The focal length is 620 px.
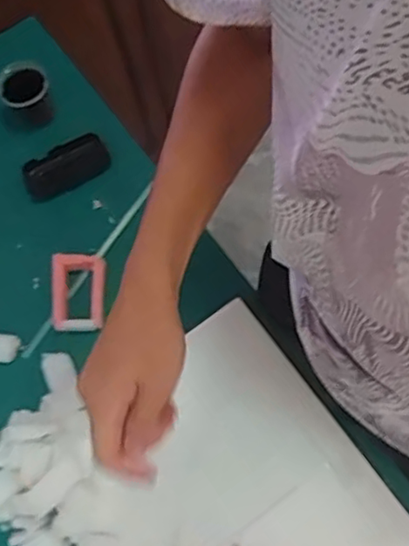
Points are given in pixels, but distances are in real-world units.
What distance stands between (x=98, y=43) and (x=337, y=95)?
971mm

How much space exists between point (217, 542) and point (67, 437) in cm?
19.7

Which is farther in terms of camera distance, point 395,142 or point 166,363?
point 166,363

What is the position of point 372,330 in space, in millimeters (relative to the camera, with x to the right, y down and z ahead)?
(113, 38, 408)

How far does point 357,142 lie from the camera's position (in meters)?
0.286

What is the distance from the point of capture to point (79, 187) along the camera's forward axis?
828 mm

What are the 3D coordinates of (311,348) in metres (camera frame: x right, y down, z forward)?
(0.099, 0.069, 0.562)

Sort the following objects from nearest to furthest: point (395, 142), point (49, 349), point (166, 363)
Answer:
point (395, 142) → point (166, 363) → point (49, 349)

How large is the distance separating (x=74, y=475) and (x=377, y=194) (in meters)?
0.488

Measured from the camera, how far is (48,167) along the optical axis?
82.4 cm

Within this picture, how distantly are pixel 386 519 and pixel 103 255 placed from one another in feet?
1.489

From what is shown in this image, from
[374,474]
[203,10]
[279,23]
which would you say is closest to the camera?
[279,23]

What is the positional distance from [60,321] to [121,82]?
658 millimetres

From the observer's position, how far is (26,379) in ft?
2.519

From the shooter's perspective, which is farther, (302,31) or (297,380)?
(297,380)

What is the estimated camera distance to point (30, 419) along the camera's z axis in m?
0.688

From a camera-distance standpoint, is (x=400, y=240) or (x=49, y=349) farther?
(x=49, y=349)

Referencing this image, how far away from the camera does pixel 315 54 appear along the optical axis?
0.934 feet

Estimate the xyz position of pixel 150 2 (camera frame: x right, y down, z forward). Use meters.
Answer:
(-0.100, -0.505, 1.139)

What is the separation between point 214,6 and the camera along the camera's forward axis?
0.373 meters

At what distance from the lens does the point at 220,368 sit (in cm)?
74.0

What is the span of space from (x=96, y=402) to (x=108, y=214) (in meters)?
0.420

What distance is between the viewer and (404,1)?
219 mm
